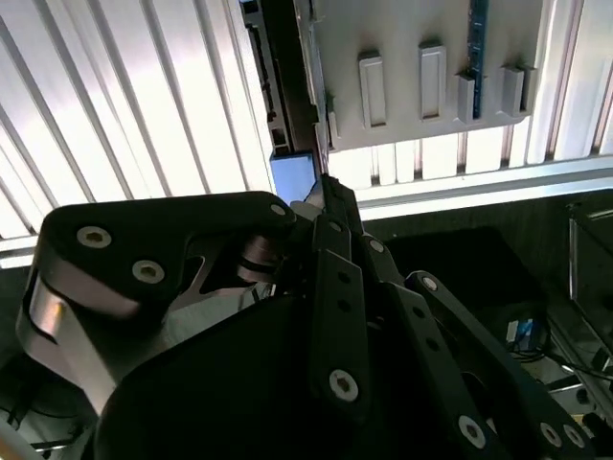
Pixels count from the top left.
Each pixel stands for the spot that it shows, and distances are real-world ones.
### Please estimate how far the spot at (274, 179) lies from the spot at (434, 76). Answer in a sentence.
The 3D distance between the spot at (274, 179) and the spot at (434, 76) comes to 18.2 cm.

### From this vantage point, how far off is the spot at (104, 387)? Answer in a sentence.
The camera sees the spot at (104, 387) at a depth of 6.9 cm.

### does the camera sit more than 20 cm from the spot at (43, 314)
True or false?
False

### distance the spot at (195, 446) and the spot at (530, 384)
Answer in a sentence.
The direct distance between the spot at (195, 446) and the spot at (530, 384) works out to 8.2 cm.

